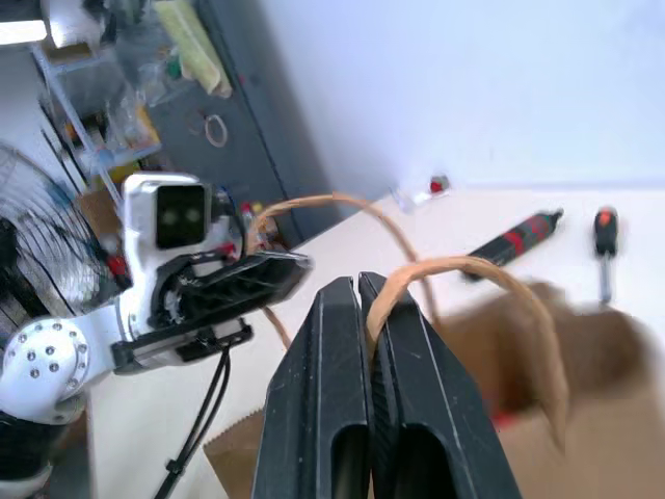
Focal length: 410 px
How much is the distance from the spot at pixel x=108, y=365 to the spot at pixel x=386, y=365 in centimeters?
26.5 centimetres
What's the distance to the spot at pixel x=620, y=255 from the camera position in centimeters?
45.2 centimetres
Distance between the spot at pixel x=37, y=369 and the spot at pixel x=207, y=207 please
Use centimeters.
14.9 centimetres
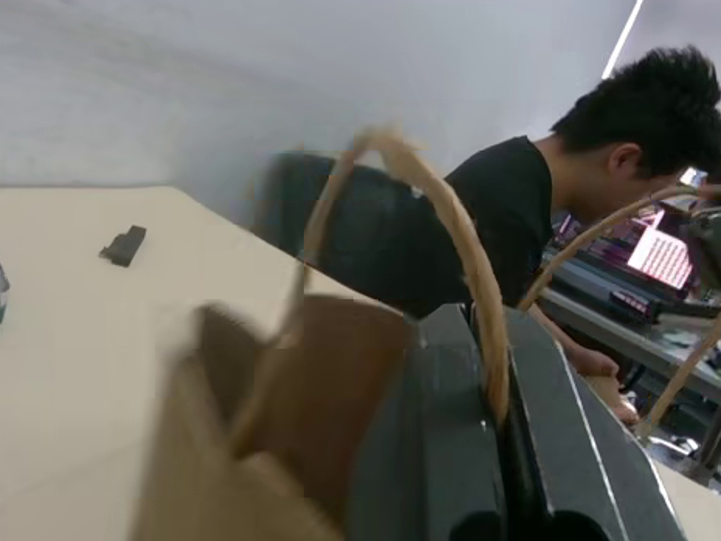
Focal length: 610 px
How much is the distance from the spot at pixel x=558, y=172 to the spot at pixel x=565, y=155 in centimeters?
2.8 centimetres
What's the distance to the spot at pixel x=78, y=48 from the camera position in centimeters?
68.8 centimetres
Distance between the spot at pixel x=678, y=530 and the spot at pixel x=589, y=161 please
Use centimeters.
93.3 centimetres
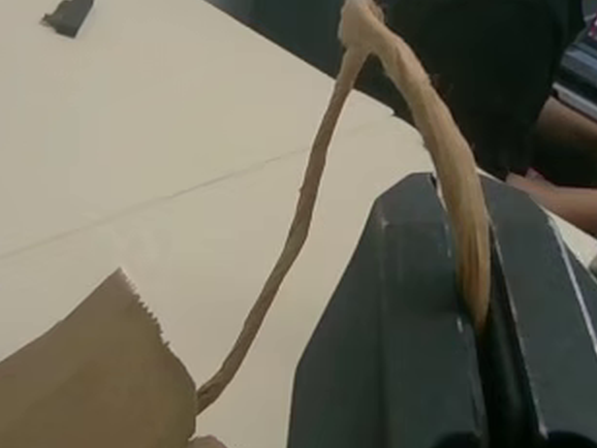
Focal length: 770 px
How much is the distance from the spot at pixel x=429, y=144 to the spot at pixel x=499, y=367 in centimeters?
2.3 centimetres
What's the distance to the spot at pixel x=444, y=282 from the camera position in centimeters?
6.6 centimetres
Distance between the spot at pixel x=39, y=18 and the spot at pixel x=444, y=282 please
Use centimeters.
59.4 centimetres
